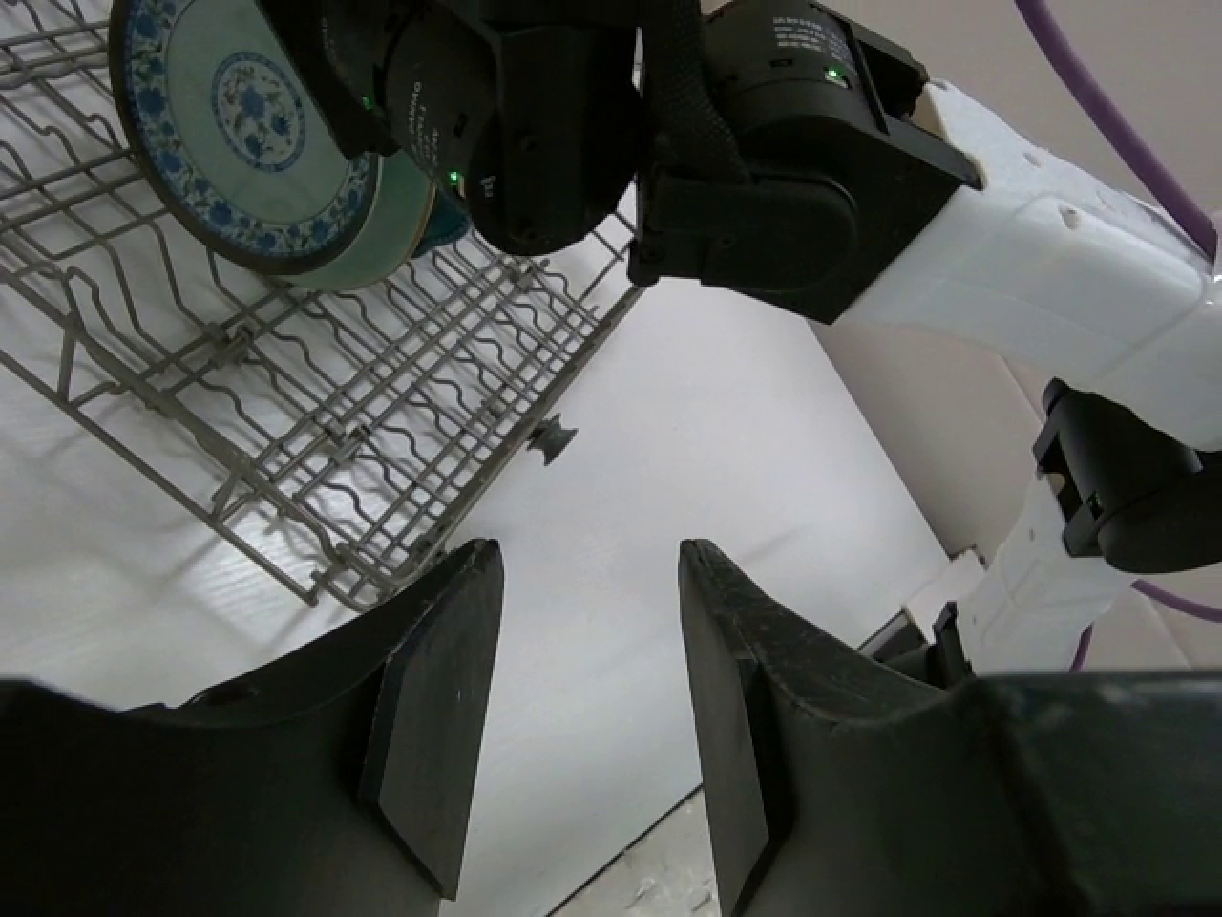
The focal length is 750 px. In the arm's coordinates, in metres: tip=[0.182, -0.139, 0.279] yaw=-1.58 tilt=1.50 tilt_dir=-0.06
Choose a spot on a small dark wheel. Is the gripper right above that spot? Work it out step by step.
Small dark wheel: pixel (554, 440)
Where the gripper would land: (255, 785)
Error right in the image: about 0.098 m
Error up in the image: about 0.184 m
Image right, in the arm's axes = (cos(yaw), sin(yaw)) = (cos(-1.58), sin(-1.58)) = (-0.009, -1.000)
Image up, in the arm's axes = (-sin(yaw), cos(yaw)) = (1.000, -0.009)
Move = error right * image right + error up * image up = 0.098 * (-0.009, -1.000) + 0.184 * (1.000, -0.009) = (0.183, -0.100) m
New position = tip + move = (0.182, -0.139) + (0.183, -0.100) = (0.365, -0.239) m
Distance to move = sqrt(0.183^2 + (-0.100)^2) = 0.209 m
Lined up (within 0.02 m)? 0.209 >= 0.02, so no
